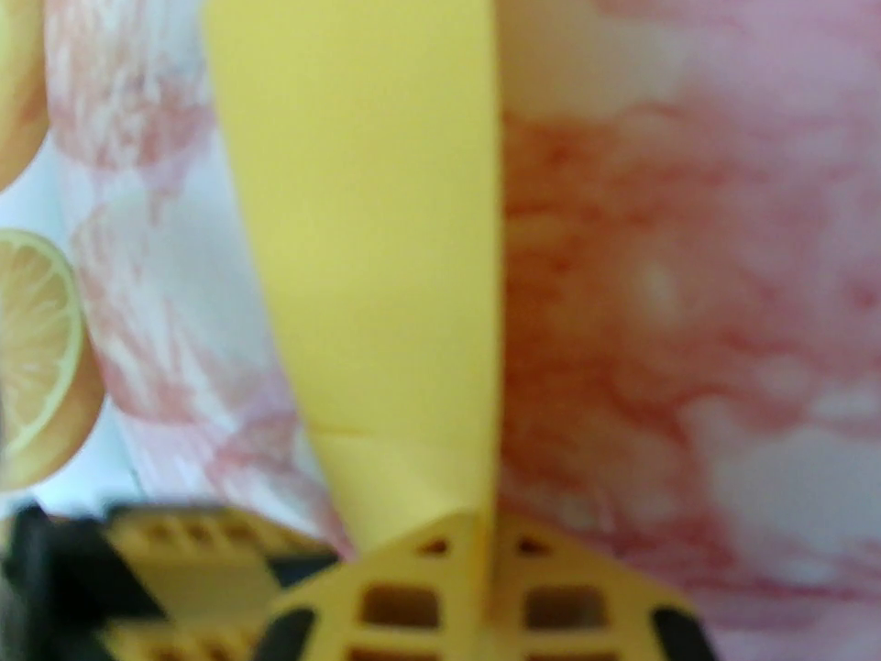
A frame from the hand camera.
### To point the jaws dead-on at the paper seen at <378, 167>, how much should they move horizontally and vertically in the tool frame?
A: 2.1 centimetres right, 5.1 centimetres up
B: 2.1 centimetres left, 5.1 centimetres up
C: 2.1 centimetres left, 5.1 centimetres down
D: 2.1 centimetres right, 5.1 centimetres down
B

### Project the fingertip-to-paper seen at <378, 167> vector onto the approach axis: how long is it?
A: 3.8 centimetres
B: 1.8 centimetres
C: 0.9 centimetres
A

